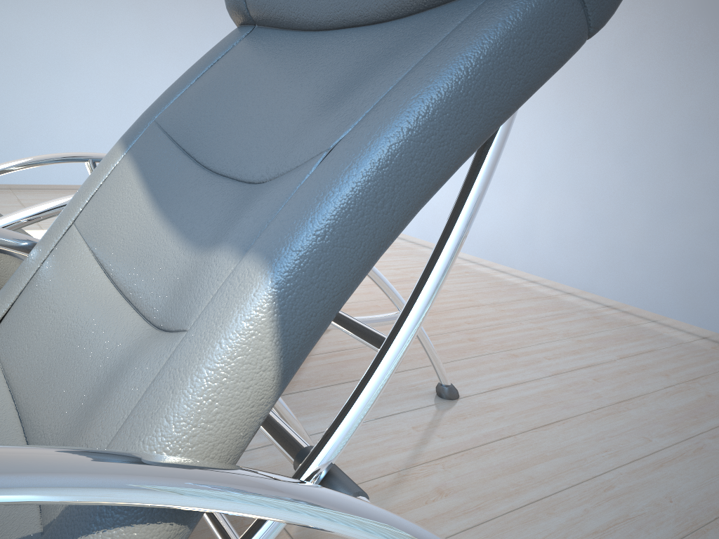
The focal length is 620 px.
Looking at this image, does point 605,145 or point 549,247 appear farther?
point 549,247

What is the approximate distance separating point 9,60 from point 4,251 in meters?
4.86

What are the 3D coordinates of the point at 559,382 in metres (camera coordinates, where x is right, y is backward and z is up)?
(0.71, -2.19, -0.40)

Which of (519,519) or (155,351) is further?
(519,519)

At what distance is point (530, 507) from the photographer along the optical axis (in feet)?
4.74

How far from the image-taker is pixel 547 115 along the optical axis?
137 inches

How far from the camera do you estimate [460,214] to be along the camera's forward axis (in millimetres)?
580

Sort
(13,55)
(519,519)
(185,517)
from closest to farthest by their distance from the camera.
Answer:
(185,517) → (519,519) → (13,55)

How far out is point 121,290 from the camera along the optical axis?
0.80m

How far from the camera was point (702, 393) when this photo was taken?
7.21ft

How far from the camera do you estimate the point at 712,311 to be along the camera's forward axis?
110 inches

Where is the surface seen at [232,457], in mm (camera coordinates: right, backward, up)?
(-100, -489, -148)

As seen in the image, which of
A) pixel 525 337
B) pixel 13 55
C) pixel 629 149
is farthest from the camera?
pixel 13 55

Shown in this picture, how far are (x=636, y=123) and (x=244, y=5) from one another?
8.38 feet

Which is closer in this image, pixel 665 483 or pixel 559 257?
pixel 665 483

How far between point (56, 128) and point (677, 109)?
495 centimetres

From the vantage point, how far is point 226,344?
0.47 m

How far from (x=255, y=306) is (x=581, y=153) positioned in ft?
10.4

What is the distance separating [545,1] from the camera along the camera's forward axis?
0.53m

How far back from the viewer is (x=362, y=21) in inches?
31.4

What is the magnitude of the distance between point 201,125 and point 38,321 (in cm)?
35

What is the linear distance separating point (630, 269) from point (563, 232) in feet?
1.46

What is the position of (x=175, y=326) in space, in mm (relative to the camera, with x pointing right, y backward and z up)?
(-172, -583, -54)
